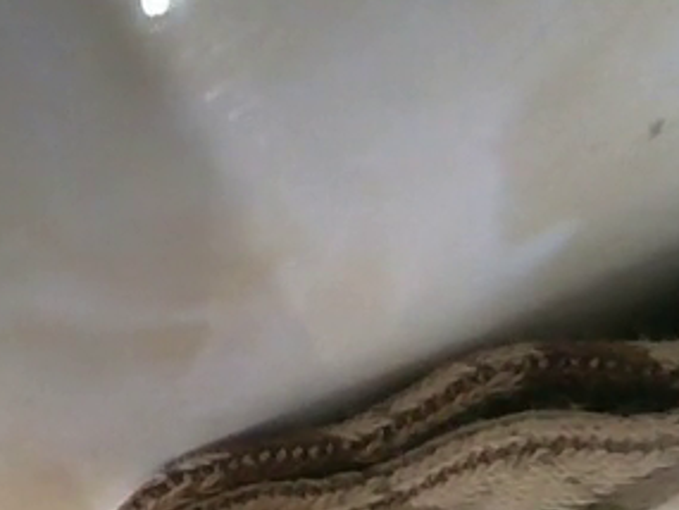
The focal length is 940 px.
The depth of the point at (627,65) is six centimetres.
The actual distance between the point at (315,253) and the point at (627,65) is close to two centimetres.
The point at (277,330) is at a depth of seven centimetres.
Relative to the camera, the point at (410,291) sits at a depth of seven centimetres.
The z-distance from the camera to the point at (8,496) is seven centimetres.
Seen from the camera, of the point at (315,253) and the point at (642,227) the further one is the point at (642,227).
The straight-line distance between the point at (642,227) and the point at (410,291) is two centimetres.
